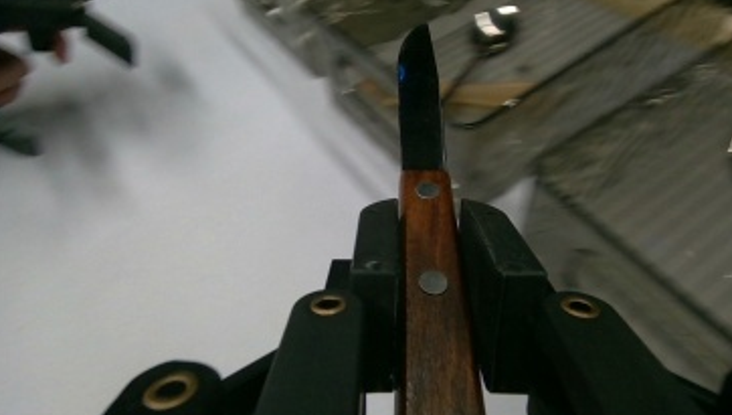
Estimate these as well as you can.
Q1. Point <546, 142> farther than point <573, 77> by? Answer in cm. Return JSON.
A1. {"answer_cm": 3.4}

Q2. Tell me which of point <512, 252> and the dark blade at pixel <419, 102> is more distant from the lens. Return JSON.
A2. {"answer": "dark blade at pixel <419, 102>"}

Q3. Which of point <656, 33> and point <316, 81> is at the front, depth-wise? Return JSON.
A3. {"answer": "point <656, 33>"}

